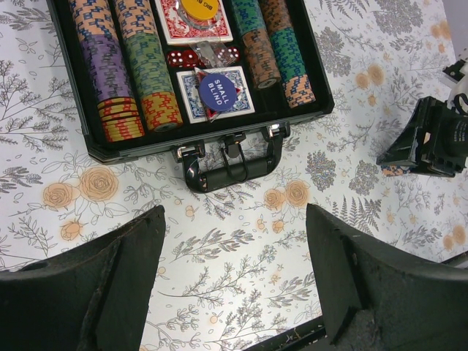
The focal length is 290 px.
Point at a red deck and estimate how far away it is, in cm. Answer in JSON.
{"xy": [175, 25], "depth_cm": 34.9}
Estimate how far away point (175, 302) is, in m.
0.33
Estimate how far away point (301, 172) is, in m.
0.43
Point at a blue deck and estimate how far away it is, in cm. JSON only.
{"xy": [238, 106], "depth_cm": 36.8}
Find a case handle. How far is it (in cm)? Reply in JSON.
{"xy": [230, 164], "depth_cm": 37.8}
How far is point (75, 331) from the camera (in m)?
0.07
